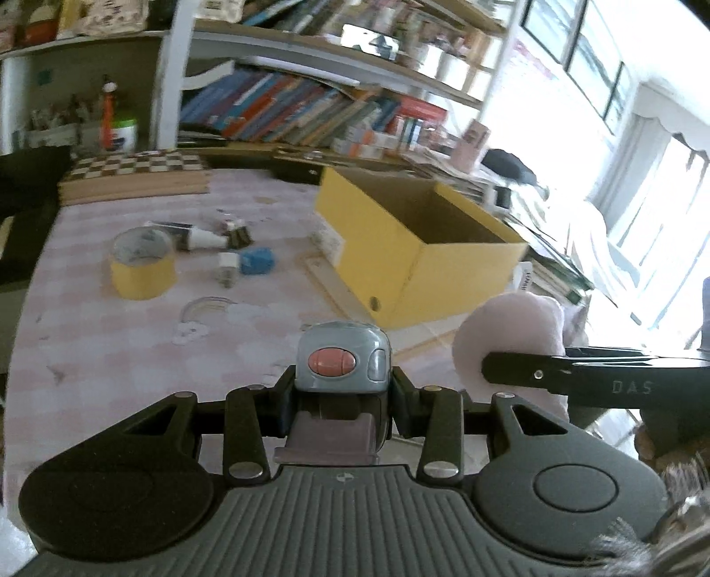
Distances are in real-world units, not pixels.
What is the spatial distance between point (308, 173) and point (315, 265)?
32.2 centimetres

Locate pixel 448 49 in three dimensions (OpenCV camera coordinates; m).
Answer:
(0.310, -0.722, 0.741)

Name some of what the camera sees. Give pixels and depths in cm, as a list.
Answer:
- white plug [228, 261]: 36.1 cm
- grey-blue toy car [343, 363]: 11.3 cm
- yellow tape roll [142, 266]: 29.0 cm
- chessboard box [133, 175]: 45.0 cm
- pink checked tablecloth [111, 346]: 25.4 cm

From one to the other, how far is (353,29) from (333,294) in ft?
2.27

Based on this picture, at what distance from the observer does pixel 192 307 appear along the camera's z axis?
325mm

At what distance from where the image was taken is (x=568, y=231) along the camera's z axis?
1.88 metres

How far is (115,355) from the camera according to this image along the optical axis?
0.25 metres

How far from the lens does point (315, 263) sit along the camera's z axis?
453mm

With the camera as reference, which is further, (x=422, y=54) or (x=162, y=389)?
(x=422, y=54)

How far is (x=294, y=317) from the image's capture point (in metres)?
0.36

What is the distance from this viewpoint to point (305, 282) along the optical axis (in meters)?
0.41

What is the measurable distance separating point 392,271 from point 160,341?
24.7 cm

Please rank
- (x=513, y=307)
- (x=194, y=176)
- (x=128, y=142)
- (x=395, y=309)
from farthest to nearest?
(x=128, y=142), (x=194, y=176), (x=395, y=309), (x=513, y=307)

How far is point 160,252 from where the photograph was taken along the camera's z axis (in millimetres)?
349

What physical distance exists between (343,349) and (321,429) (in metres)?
0.03

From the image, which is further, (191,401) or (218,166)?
(218,166)

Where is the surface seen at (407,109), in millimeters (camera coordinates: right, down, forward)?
(203, -584, 913)

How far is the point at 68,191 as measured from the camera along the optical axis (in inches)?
15.44
